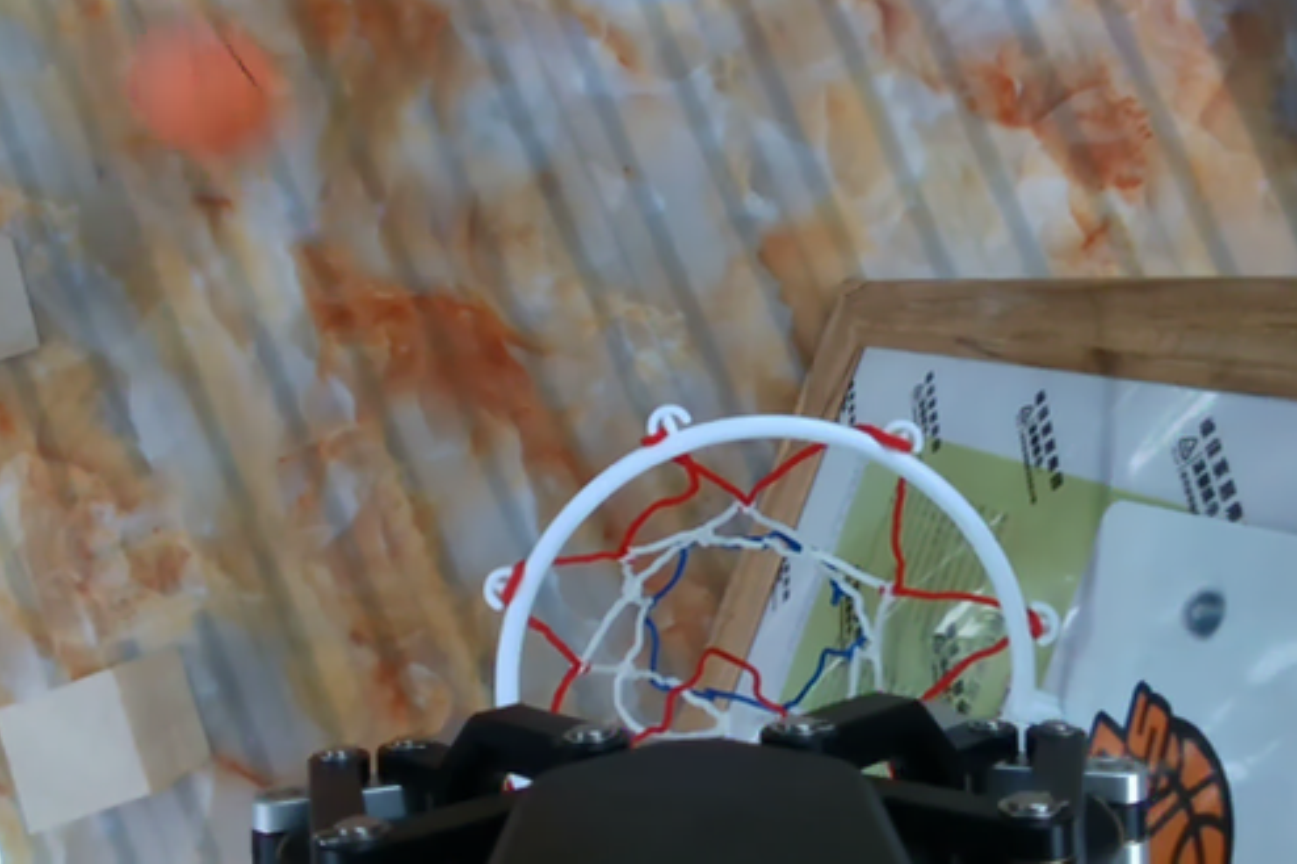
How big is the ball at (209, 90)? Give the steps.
Real size ≈ 7.7 cm
Opposite edges: (127, 90), (279, 90)
Apparent size = 279 - 127 = 152 px
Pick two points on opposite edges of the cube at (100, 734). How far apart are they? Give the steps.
Real size ≈ 5.8 cm
Opposite edges: (81, 678), (124, 802)
Apparent size = √((124 - 81)² + (802 - 678)²) = 131 px
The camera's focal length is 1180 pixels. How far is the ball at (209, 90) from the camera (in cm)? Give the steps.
Distance from the camera = focal length × real size / apparent size = 1180 × 7.7 / 152 = 59.8 cm
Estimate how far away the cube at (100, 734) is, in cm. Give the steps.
Distance from the camera = focal length × real size / apparent size = 1180 × 5.8 / 131 = 52.2 cm
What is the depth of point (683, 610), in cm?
57.8
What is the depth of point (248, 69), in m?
0.59
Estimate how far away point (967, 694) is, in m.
0.38
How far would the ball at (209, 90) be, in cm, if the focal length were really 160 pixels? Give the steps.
Distance from the camera = focal length × real size / apparent size = 160 × 7.7 / 152 = 8.1 cm
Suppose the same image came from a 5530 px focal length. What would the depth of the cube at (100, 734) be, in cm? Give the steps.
Distance from the camera = focal length × real size / apparent size = 5530 × 5.8 / 131 = 244.8 cm
